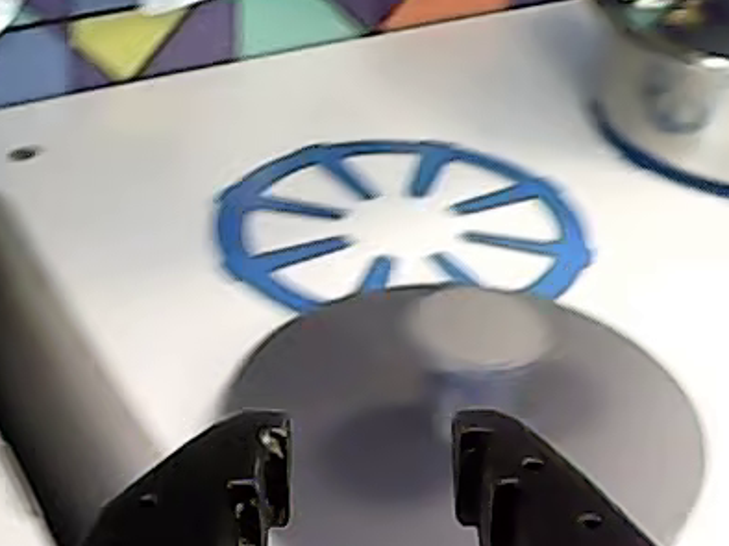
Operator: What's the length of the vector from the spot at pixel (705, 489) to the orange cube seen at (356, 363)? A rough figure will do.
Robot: not in view
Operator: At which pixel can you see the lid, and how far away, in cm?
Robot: (524, 397), 25 centimeters
